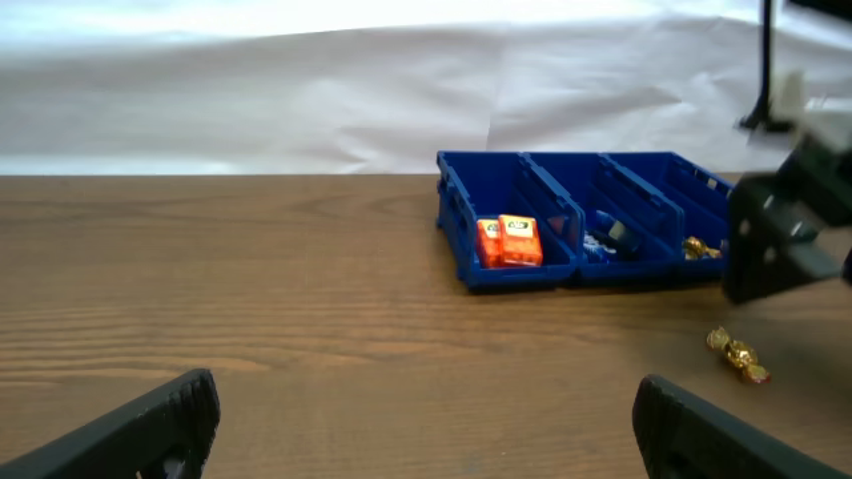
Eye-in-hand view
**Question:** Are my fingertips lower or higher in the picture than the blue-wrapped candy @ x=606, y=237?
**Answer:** lower

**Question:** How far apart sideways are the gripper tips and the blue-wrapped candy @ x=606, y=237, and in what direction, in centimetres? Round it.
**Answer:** right 18 centimetres

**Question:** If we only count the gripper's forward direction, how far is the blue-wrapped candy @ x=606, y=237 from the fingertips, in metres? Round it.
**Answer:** 0.35 metres

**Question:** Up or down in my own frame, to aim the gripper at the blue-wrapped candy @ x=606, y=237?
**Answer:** down

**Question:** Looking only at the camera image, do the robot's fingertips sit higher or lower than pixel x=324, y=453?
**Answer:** higher

